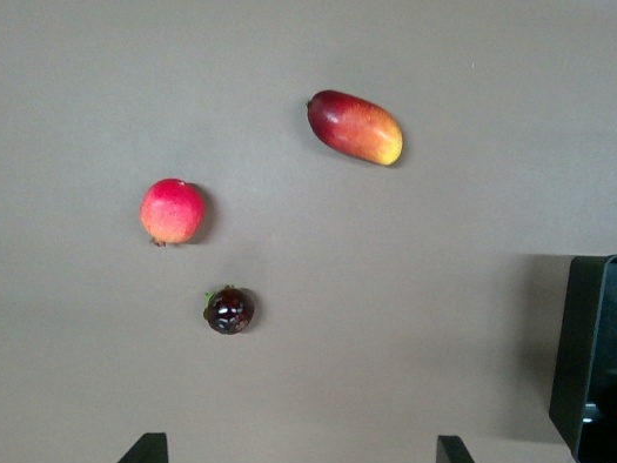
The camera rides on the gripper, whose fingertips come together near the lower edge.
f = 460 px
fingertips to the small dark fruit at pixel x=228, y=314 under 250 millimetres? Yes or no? no
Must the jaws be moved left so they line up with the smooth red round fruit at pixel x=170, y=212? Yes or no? yes
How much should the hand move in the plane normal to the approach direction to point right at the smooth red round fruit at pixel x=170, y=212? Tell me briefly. Shift 180 millimetres left and 118 millimetres up.
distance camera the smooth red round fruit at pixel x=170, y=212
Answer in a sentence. Measured from the camera, the smooth red round fruit at pixel x=170, y=212 is 539 millimetres away.
